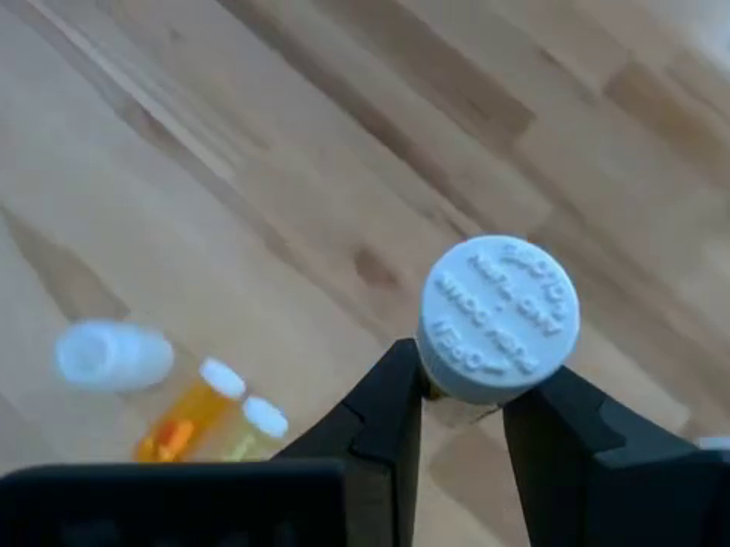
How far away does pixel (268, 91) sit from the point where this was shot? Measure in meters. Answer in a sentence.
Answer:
Measured from the camera, pixel (268, 91) is 0.336 m away.
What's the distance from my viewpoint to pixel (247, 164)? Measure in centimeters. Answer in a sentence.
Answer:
In this image, the depth of pixel (247, 164) is roughly 32.6 cm.
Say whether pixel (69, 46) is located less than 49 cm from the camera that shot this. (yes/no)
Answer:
yes
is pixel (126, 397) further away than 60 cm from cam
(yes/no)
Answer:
no
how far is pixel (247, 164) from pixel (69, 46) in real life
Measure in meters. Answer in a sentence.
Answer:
Pixel (247, 164) lies at a distance from pixel (69, 46) of about 0.151 m.
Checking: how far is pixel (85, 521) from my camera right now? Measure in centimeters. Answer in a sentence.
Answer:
Pixel (85, 521) lies at roughly 3.9 cm from the camera.
